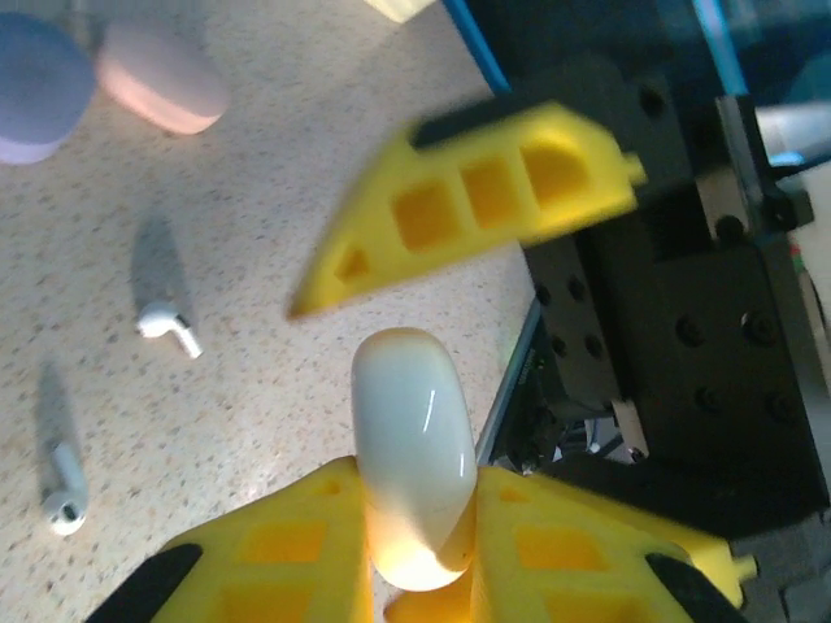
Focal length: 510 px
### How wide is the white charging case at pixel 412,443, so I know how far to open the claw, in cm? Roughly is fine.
2 centimeters

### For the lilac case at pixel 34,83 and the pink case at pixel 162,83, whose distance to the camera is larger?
The pink case

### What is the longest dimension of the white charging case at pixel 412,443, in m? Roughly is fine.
0.04 meters

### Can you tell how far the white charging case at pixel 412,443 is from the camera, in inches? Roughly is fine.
3 inches

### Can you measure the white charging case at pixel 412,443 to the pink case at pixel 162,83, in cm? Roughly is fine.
23 centimeters

